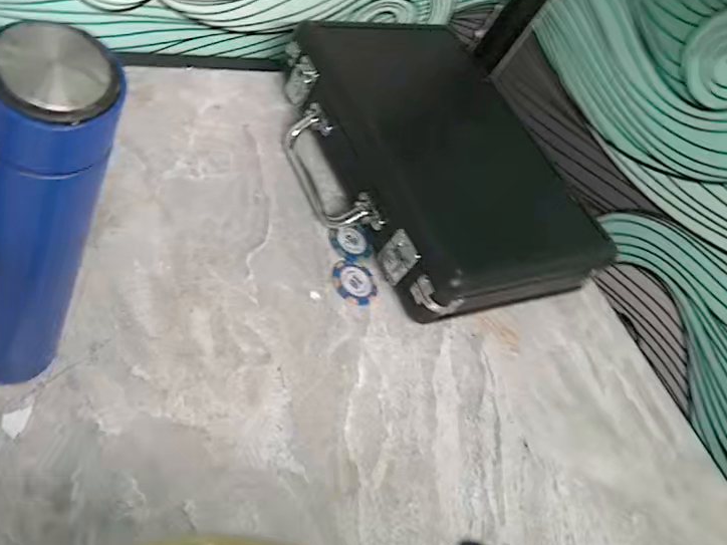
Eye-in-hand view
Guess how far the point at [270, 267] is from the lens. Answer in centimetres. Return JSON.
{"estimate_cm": 55.3}
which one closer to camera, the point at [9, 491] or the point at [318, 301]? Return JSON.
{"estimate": "point at [9, 491]"}
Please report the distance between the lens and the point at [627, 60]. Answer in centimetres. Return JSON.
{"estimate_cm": 75.9}
